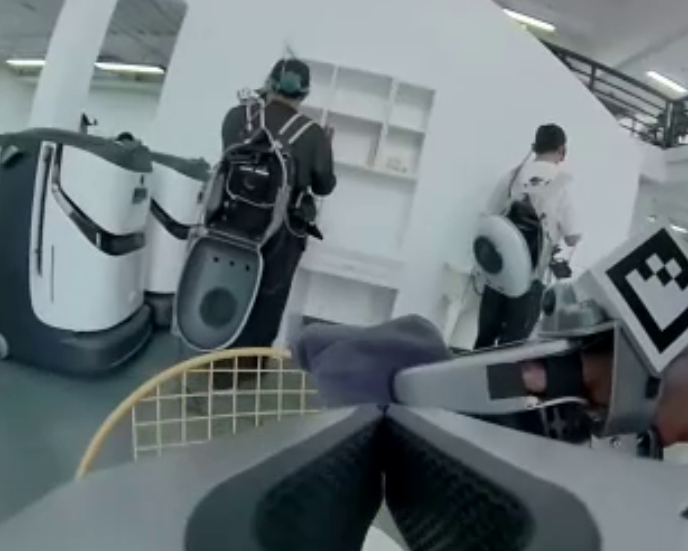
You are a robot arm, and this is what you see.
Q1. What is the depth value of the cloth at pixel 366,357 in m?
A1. Maybe 0.21 metres.

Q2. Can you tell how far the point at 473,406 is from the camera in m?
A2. Depth: 0.17 metres.

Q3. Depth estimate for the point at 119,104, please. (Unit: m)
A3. Estimated at 4.08 metres.

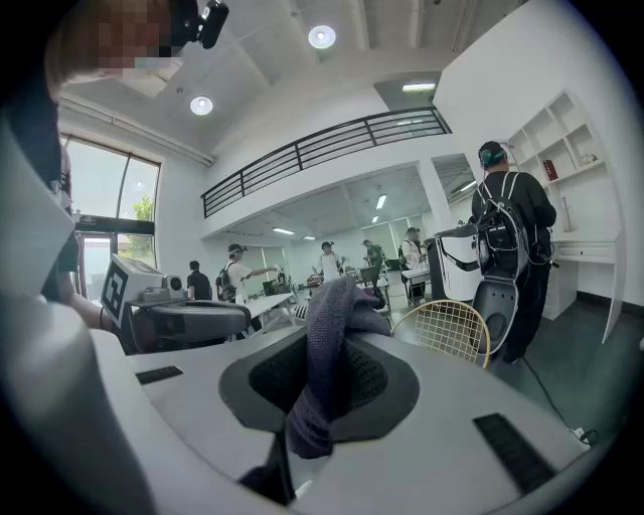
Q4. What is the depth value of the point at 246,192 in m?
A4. Maybe 3.18 metres.

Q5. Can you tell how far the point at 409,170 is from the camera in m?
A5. Depth: 2.86 metres.

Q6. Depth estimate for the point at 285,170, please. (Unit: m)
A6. Estimated at 2.93 metres.

